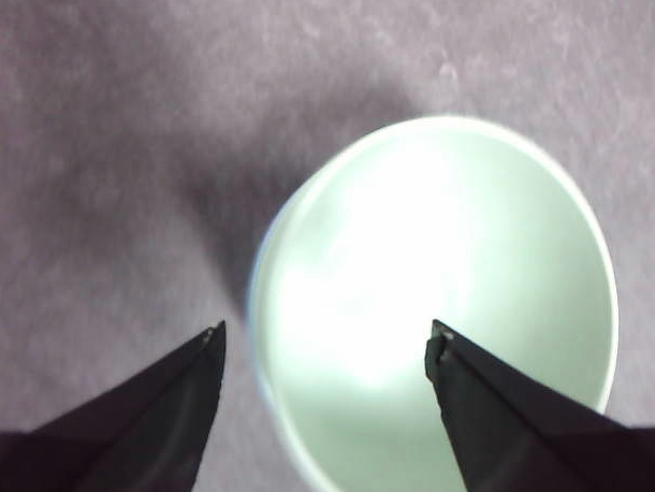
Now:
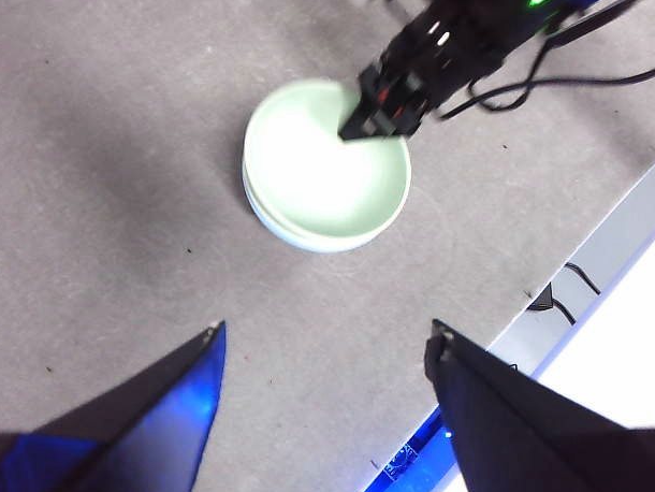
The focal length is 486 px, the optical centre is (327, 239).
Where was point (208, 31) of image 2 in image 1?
out of view
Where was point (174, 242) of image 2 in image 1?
[83, 382]
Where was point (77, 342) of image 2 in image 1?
out of view
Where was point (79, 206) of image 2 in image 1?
out of view
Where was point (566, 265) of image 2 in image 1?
out of view
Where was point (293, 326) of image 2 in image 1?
out of view
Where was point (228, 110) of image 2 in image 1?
[235, 90]
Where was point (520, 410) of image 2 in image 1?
on the gripper
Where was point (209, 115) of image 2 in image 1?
[195, 96]
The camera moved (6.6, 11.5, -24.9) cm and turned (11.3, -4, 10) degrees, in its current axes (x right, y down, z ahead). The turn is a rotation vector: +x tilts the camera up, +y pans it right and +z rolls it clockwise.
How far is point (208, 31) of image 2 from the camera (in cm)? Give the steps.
Match in image 1: out of view, so can't triangulate
Estimated depth ≈ 52.5 cm
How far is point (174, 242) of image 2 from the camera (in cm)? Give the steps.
Match in image 1: (83, 382)
Lens distortion: small
With the camera's turn undone = (83, 382) rotated by (-11.3, 4, -10) degrees = (143, 528)
Shift in y = 528 - 242 = 286 px
Pixels from centre = 528 - 239 = 289 px
Depth = (focal length · move down - pixels from centre · move ahead) / shift = (486 · 11.5 - 289 · (-24.9)) / 286 = (5589 - (-7196.1)) / 286 = 12785.1 / 286 = 44.7 cm
